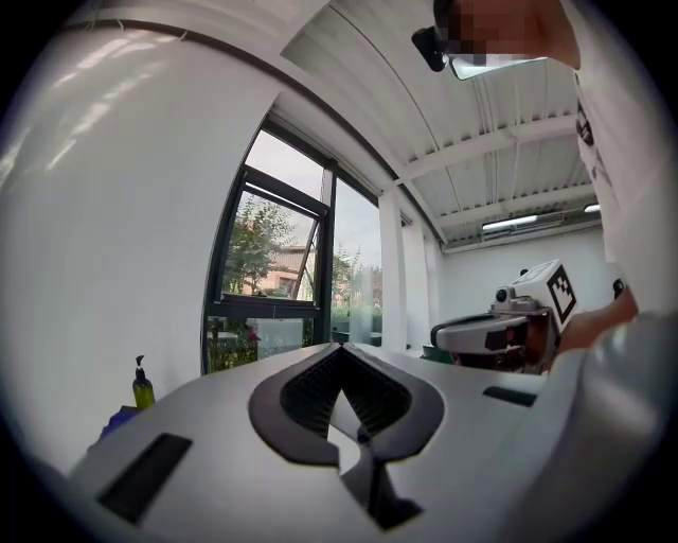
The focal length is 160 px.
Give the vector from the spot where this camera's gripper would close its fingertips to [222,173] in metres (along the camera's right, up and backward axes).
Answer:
(-0.510, 0.459, -0.423)

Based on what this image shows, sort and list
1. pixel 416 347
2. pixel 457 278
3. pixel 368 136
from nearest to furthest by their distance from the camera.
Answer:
1. pixel 368 136
2. pixel 416 347
3. pixel 457 278

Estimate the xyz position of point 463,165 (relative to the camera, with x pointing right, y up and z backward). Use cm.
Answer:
(170.9, 142.4, -166.7)

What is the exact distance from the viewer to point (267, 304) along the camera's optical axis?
0.878m

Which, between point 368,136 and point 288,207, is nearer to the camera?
point 288,207

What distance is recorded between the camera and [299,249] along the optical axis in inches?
46.71

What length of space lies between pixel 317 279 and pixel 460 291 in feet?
12.576

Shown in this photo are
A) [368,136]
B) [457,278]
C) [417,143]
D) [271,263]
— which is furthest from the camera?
[457,278]

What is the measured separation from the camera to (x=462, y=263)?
347.4 cm

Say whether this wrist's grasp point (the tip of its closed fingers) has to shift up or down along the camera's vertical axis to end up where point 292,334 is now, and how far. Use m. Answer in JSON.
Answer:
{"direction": "down", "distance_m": 0.451}

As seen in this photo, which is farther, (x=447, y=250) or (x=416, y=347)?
(x=447, y=250)

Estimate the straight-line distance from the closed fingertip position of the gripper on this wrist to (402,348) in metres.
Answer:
1.761

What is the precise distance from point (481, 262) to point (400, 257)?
310.1 cm

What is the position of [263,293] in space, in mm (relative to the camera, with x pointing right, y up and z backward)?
(-488, -158, -946)

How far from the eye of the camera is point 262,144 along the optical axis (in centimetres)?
104.5

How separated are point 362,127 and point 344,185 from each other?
67.5cm

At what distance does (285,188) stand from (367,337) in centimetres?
175.8

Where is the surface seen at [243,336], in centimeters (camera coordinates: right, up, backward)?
(-62.7, -44.2, -89.1)

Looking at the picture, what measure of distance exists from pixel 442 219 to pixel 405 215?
126.1 cm

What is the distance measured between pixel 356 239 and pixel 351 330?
101.8 cm

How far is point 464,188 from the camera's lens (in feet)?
6.870

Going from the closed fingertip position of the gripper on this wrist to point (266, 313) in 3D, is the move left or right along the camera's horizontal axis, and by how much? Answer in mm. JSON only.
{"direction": "left", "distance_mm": 440}

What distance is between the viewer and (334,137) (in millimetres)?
1240

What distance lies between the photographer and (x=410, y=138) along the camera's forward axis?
4.728 feet

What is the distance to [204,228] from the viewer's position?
1.572 ft

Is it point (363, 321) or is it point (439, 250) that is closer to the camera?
point (363, 321)

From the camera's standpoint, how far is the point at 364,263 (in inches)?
74.68
